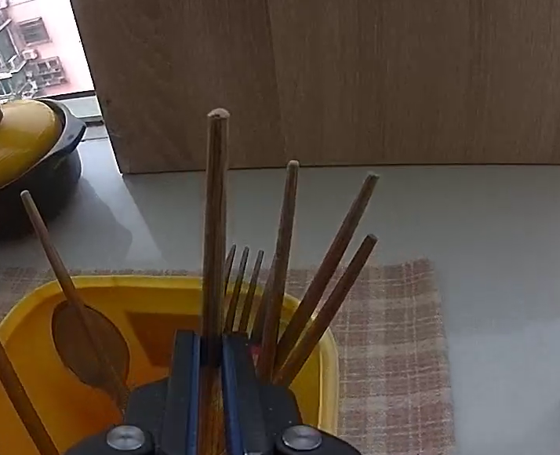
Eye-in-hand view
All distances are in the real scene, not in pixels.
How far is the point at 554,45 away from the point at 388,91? 16.7 cm
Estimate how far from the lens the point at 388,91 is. 40.8 cm
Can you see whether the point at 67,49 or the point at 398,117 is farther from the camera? the point at 67,49
